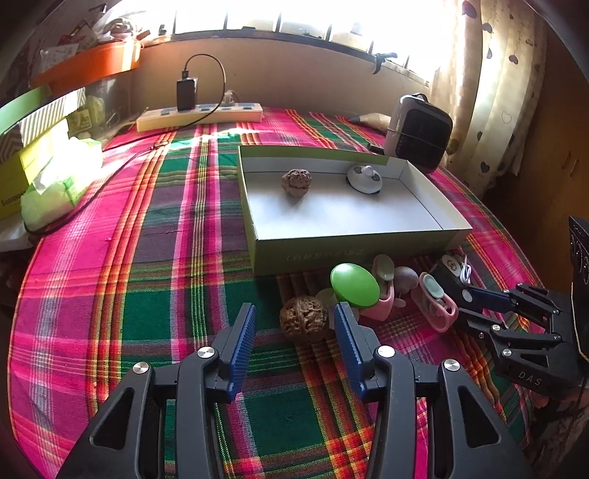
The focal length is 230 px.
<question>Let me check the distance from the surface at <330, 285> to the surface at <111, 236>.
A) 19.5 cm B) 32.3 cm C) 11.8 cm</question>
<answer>A) 19.5 cm</answer>
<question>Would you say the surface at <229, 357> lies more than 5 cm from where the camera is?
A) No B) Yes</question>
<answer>B) Yes</answer>
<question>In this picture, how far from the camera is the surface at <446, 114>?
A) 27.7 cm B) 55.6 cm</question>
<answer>A) 27.7 cm</answer>
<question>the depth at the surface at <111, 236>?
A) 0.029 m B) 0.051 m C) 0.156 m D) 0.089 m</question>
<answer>C) 0.156 m</answer>
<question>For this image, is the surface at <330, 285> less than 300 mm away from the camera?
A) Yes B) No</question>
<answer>A) Yes</answer>
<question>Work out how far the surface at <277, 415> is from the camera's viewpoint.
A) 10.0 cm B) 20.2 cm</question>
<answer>A) 10.0 cm</answer>
